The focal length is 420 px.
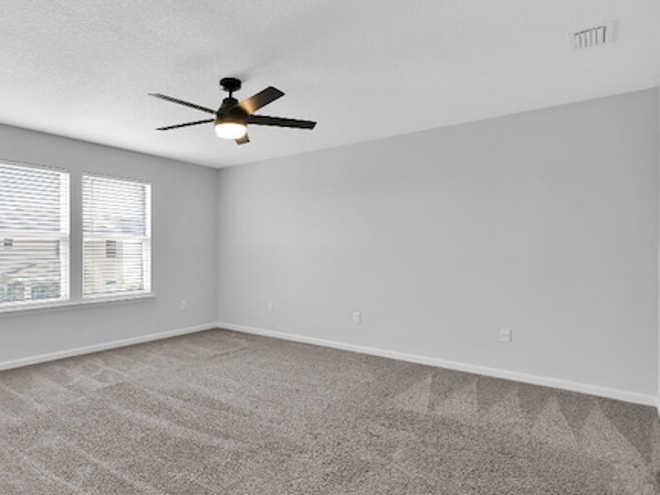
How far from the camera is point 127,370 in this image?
4123 mm

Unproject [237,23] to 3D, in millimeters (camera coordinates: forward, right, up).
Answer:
(2368, -547, 1303)

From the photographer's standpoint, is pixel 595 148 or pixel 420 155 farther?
pixel 420 155

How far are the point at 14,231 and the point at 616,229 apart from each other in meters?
5.79

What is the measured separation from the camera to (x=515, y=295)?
4.37 m

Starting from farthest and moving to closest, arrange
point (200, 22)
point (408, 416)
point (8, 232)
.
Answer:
point (8, 232)
point (408, 416)
point (200, 22)

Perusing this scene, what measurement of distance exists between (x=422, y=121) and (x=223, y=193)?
11.0 feet

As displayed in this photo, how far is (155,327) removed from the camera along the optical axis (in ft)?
18.2

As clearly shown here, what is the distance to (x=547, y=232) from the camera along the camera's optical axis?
4.23 metres

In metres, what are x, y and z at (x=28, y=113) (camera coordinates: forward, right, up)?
(3.65, -2.91, 1.29)

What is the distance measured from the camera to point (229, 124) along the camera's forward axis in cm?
289

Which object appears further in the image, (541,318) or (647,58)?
(541,318)

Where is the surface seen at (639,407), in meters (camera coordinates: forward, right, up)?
(3.77, 2.45, -1.29)

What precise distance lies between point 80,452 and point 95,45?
8.50 ft

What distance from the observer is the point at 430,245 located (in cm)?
480

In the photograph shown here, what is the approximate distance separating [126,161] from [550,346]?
5.22 metres

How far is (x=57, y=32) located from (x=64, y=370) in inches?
130

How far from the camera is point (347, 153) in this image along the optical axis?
5.38 m

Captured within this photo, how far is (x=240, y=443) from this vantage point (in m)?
2.70

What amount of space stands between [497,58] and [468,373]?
117 inches

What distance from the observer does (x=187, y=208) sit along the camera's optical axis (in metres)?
6.05

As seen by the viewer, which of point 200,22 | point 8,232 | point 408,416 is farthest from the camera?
point 8,232

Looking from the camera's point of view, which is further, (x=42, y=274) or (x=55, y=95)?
(x=42, y=274)
